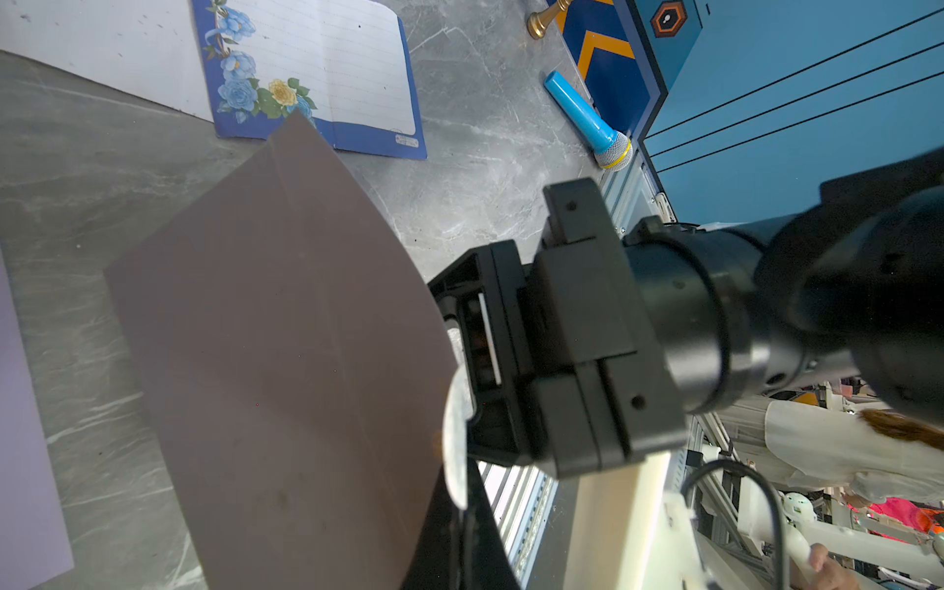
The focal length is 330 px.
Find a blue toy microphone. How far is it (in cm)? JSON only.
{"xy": [611, 144], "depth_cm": 48.9}
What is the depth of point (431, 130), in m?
0.328
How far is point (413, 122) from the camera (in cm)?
31.5
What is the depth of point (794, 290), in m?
0.099
